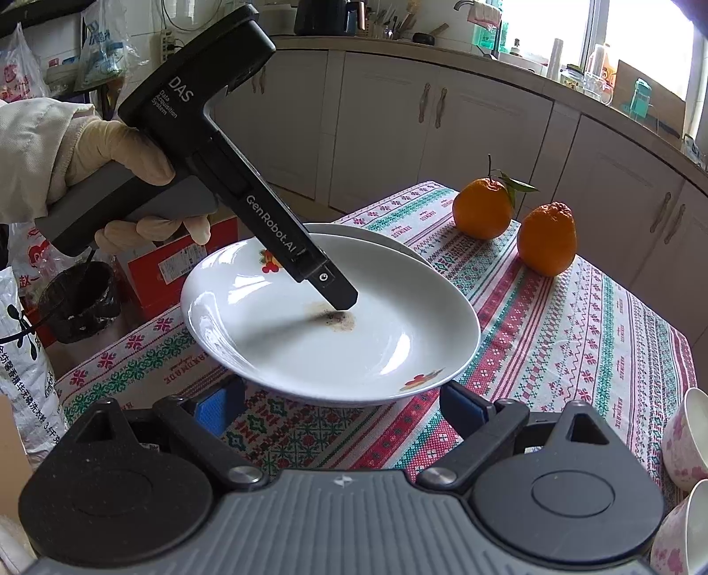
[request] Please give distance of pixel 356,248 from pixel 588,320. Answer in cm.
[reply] Around 30.1 cm
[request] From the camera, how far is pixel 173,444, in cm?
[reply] Around 7.0 cm
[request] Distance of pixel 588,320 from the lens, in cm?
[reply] Around 31.3 cm
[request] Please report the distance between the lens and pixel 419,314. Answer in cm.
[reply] Around 18.3 cm
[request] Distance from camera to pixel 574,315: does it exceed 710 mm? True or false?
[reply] False
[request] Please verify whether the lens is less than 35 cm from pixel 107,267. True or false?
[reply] False
